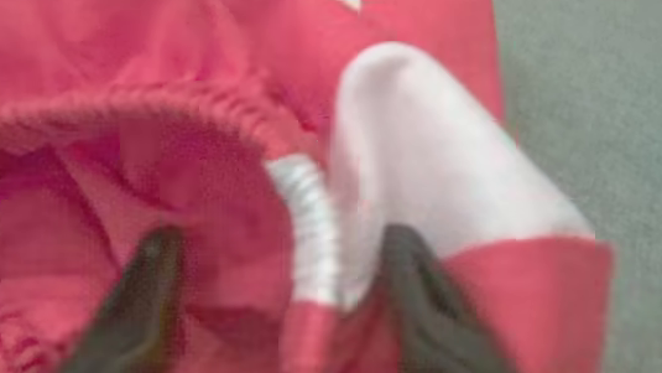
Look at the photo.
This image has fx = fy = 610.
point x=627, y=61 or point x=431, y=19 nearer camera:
point x=431, y=19
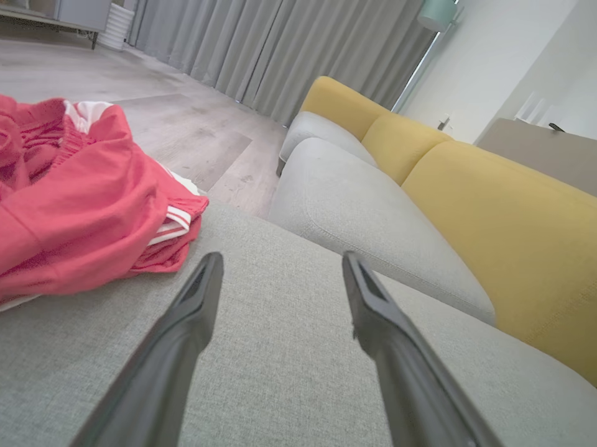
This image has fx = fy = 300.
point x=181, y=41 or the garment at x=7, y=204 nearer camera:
garment at x=7, y=204
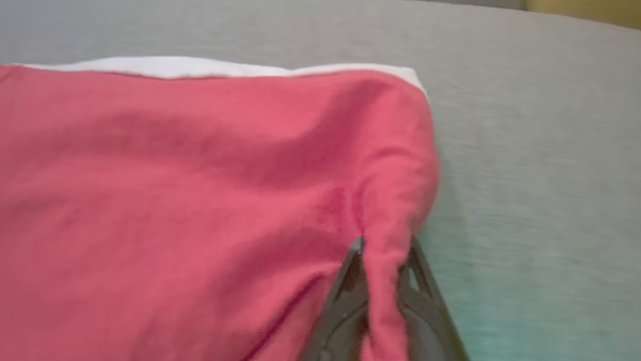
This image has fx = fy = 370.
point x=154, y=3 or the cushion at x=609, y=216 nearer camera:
cushion at x=609, y=216
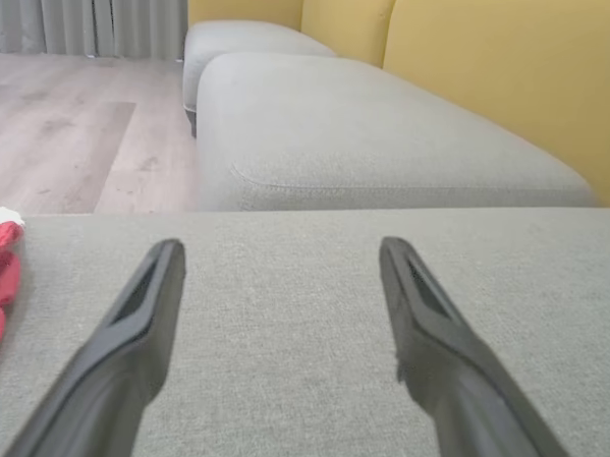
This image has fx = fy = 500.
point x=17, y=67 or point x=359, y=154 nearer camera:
point x=359, y=154
